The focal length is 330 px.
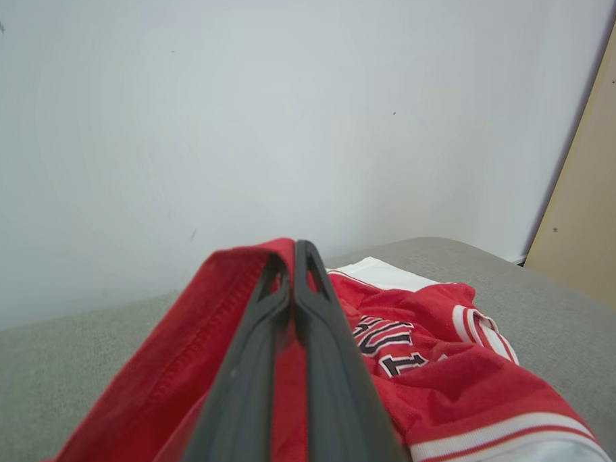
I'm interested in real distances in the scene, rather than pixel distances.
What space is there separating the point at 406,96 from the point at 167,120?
0.435 m

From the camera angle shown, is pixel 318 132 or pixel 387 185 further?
pixel 387 185

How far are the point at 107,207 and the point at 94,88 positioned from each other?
14.1 cm

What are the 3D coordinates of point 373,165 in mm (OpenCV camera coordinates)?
(124, -125, 640)

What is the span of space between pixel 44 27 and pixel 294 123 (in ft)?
1.068

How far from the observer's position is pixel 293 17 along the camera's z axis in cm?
44.7

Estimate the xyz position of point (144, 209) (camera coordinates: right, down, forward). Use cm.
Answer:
(-21.8, -2.8, 42.7)

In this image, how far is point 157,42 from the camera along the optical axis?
0.363 metres

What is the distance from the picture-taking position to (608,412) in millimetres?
271

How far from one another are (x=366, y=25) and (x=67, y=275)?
1.856ft

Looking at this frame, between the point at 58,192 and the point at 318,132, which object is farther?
the point at 318,132

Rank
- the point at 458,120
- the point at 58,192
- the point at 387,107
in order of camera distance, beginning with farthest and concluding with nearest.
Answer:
the point at 458,120, the point at 387,107, the point at 58,192

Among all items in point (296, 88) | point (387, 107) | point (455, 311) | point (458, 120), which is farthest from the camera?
point (458, 120)

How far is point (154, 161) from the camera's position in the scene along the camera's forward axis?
412mm

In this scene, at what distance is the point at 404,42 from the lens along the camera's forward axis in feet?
1.882

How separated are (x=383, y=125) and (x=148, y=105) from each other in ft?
1.338

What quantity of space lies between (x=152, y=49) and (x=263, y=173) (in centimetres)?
22.1

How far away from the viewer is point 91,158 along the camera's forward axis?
1.210 ft

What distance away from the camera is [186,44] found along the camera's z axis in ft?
1.254

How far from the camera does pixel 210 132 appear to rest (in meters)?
0.441

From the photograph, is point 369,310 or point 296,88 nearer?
point 369,310

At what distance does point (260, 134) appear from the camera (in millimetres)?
486

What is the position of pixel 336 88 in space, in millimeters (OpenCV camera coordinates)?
(44, -231, 530)
